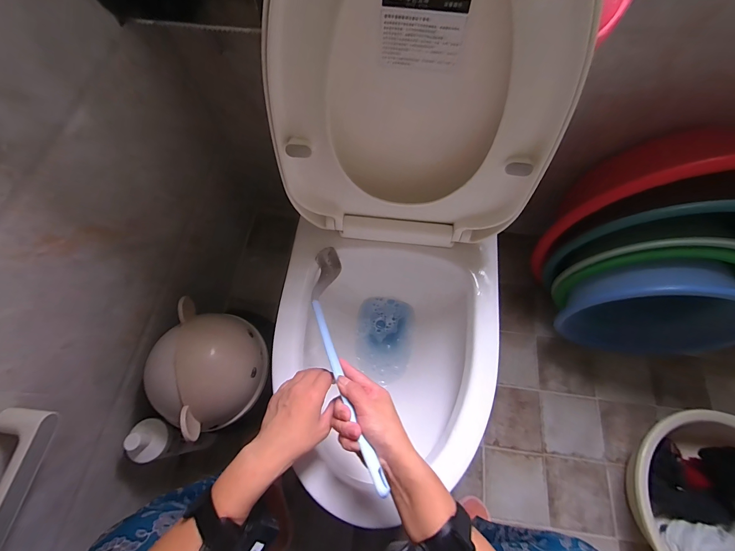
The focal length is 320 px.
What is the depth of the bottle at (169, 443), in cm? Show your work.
Opposite edges: (126, 455), (213, 434)
Physical span across the line of sight ≈ 18.8 cm
Apparent span = √((213 − 126)² + (455 − 434)²) = 89 px
Depth = focal length × physical span ÷ apparent span = 320 × 18.8 ÷ 89 = 67.6 cm
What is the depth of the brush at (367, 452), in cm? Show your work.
Opposite edges: (327, 247), (380, 497)
Physical span across the line of sight ≈ 36.8 cm
Apparent span = √((380 − 327)² + (497 − 247)²) = 256 px
Depth = focal length × physical span ÷ apparent span = 320 × 36.8 ÷ 256 = 46.0 cm
